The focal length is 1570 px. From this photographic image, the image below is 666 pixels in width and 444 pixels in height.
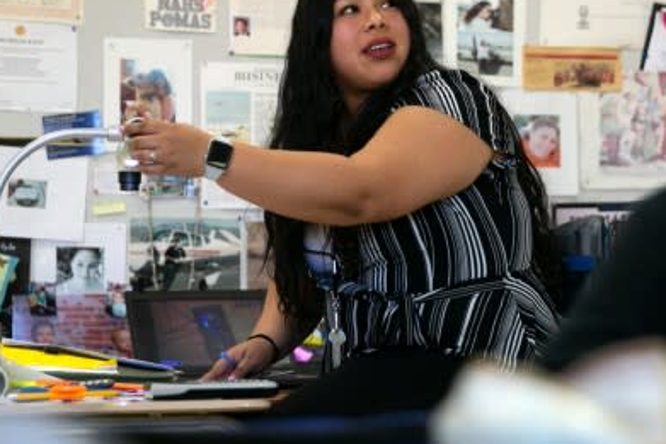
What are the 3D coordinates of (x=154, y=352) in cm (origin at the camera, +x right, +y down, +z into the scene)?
(-34, 25, 302)

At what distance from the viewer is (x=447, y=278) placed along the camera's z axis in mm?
2298

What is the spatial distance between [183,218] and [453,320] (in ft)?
4.01

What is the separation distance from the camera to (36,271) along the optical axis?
333cm

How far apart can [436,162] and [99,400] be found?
597mm

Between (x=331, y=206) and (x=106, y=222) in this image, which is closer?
(x=331, y=206)

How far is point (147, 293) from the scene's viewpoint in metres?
3.10

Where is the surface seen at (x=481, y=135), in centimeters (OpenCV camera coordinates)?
(22, -13, 232)

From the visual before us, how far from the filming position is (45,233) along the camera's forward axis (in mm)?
3332

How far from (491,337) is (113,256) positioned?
129cm

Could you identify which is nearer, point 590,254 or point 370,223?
point 370,223

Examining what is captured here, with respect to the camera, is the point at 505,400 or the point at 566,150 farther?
the point at 566,150

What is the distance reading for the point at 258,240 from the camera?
11.1 feet

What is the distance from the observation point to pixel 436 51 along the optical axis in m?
3.44

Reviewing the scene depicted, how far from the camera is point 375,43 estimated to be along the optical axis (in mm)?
2555

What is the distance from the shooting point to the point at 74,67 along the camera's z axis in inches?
132

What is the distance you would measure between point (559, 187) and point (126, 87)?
964 mm

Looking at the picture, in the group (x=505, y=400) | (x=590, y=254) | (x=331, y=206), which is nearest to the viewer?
(x=505, y=400)

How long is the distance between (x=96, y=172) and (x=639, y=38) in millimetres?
1240

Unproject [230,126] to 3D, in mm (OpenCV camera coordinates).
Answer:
(-218, -205, 3398)

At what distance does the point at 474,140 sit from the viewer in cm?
231

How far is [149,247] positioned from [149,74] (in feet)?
1.21

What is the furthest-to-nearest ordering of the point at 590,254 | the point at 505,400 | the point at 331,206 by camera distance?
the point at 590,254 → the point at 331,206 → the point at 505,400
